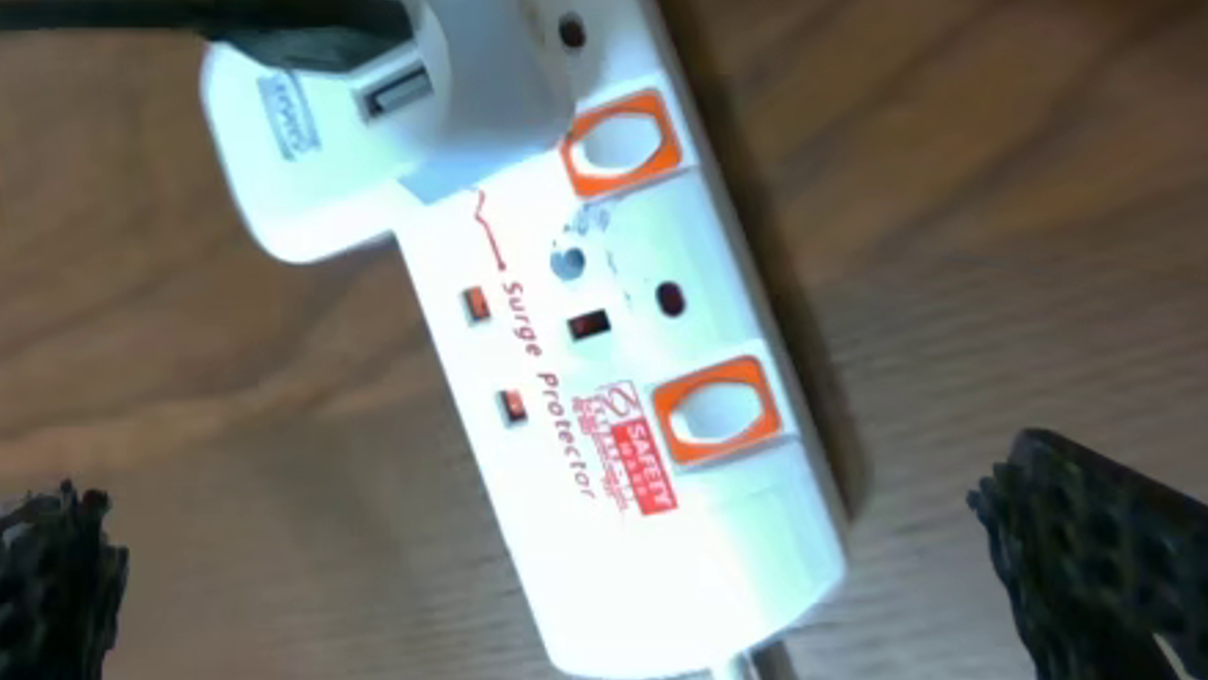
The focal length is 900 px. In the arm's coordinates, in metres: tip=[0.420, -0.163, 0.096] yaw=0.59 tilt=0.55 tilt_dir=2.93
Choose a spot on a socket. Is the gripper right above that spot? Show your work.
Socket: at (606, 301)
Where the gripper would land: (683, 380)
Error right in the picture: about -0.014 m
Error up in the picture: about 0.014 m
Picture right, in the arm's axes = (cos(yaw), sin(yaw)) = (cos(0.59), sin(0.59)) = (0.831, 0.556)
Picture up, in the arm's axes = (-sin(yaw), cos(yaw)) = (-0.556, 0.831)
Move = error right * picture right + error up * picture up = -0.014 * (0.831, 0.556) + 0.014 * (-0.556, 0.831) = (-0.019, 0.004) m
New position = tip + move = (0.420, -0.163) + (-0.019, 0.004) = (0.401, -0.159) m
Length of the move = sqrt((-0.019)^2 + 0.004^2) = 0.019 m
Lined up (within 0.02 m)? 0.019 < 0.02, so yes
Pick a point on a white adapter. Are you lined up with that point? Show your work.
White adapter: at (482, 103)
Where the gripper would land: (683, 380)
Error right in the picture: about -0.026 m
Error up in the picture: about 0.051 m
Picture right, in the arm's axes = (cos(yaw), sin(yaw)) = (cos(0.59), sin(0.59)) = (0.831, 0.556)
Picture up, in the arm's axes = (-sin(yaw), cos(yaw)) = (-0.556, 0.831)
Move = error right * picture right + error up * picture up = -0.026 * (0.831, 0.556) + 0.051 * (-0.556, 0.831) = (-0.050, 0.028) m
New position = tip + move = (0.420, -0.163) + (-0.050, 0.028) = (0.370, -0.135) m
Length of the move = sqrt((-0.050)^2 + 0.028^2) = 0.057 m
Lined up (within 0.02 m)? 0.057 >= 0.02, so no
